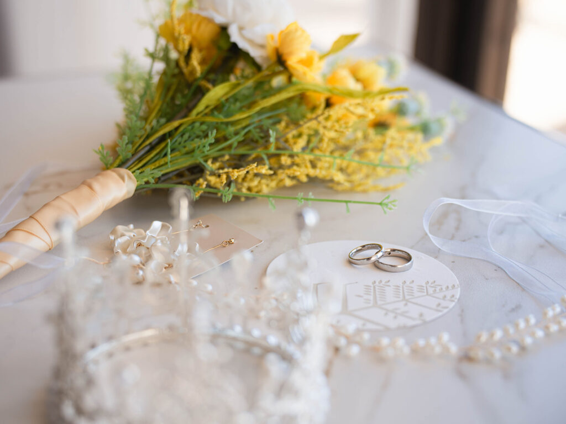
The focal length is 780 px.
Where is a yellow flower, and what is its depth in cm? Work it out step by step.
Location: (295, 53)
Edge pixels: (278, 33), (319, 79)
Size in pixels = √((319 - 278)² + (79 - 33)²) = 62 px
Physical size ≈ 4.1 cm
Distance from the camera = focal length · physical size / size in pixels = 780 · 4.1 / 62 = 51.6 cm
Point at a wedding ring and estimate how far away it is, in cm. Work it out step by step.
Location: (394, 266)
Edge pixels: (373, 262), (412, 260)
Size in pixels = √((412 - 373)² + (262 - 260)²) = 39 px
Physical size ≈ 2.3 cm
Distance from the camera = focal length · physical size / size in pixels = 780 · 2.3 / 39 = 46.0 cm
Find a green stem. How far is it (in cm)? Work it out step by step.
Location: (267, 196)
Edge pixels: (138, 185), (394, 201)
Size in pixels = √((394 - 138)² + (201 - 185)²) = 256 px
Physical size ≈ 15.6 cm
Distance from the camera = focal length · physical size / size in pixels = 780 · 15.6 / 256 = 47.5 cm
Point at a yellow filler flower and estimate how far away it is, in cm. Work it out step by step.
Location: (192, 34)
Edge pixels: (162, 24), (215, 44)
Size in pixels = √((215 - 162)² + (44 - 24)²) = 57 px
Physical size ≈ 4.1 cm
Distance from the camera = focal length · physical size / size in pixels = 780 · 4.1 / 57 = 56.1 cm
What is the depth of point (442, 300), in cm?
43.1
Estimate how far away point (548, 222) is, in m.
0.507
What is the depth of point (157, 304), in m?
0.384
